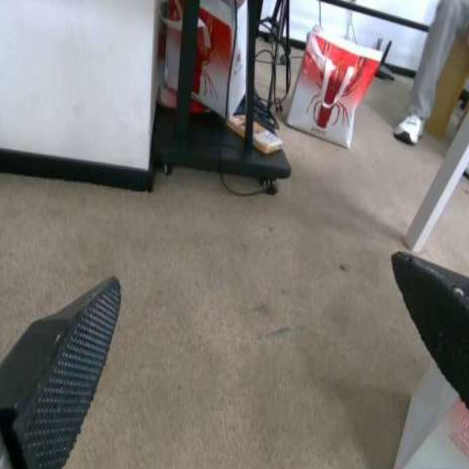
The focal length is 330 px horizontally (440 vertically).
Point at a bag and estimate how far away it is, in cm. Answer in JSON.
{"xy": [338, 71], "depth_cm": 131.3}
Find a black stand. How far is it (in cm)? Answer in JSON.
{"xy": [198, 140], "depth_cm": 99.5}
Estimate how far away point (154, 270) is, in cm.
71.1
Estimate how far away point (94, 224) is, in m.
0.767
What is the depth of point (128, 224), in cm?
79.3
